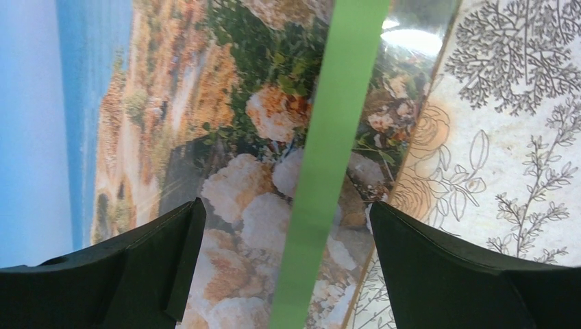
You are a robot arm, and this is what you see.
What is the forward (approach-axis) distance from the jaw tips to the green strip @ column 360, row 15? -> 4 cm
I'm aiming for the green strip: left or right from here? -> Right
